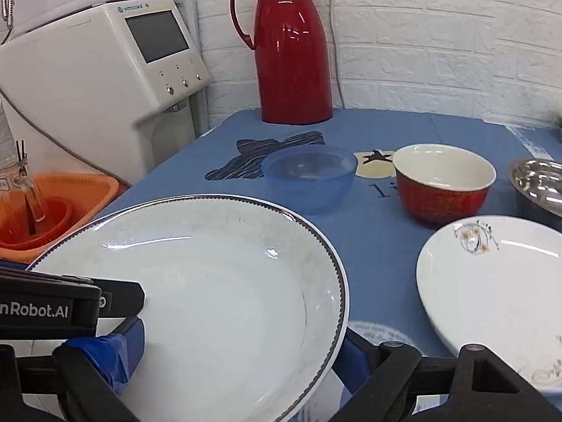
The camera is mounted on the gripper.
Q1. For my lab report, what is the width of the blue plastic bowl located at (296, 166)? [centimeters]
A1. The real-world width of the blue plastic bowl located at (296, 166) is close to 8.6 centimeters.

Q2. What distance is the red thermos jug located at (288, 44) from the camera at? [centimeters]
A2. The camera is separated from the red thermos jug located at (288, 44) by 58.6 centimeters.

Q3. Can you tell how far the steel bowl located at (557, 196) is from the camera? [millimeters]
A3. The estimated depth of the steel bowl located at (557, 196) from the camera is 300 millimeters.

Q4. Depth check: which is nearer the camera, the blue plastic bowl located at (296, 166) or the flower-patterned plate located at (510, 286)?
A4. In this photo, of the blue plastic bowl located at (296, 166) and the flower-patterned plate located at (510, 286), the one closer to the camera is the flower-patterned plate.

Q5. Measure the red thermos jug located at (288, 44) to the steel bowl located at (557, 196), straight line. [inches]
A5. The red thermos jug located at (288, 44) and the steel bowl located at (557, 196) are 19.1 inches apart.

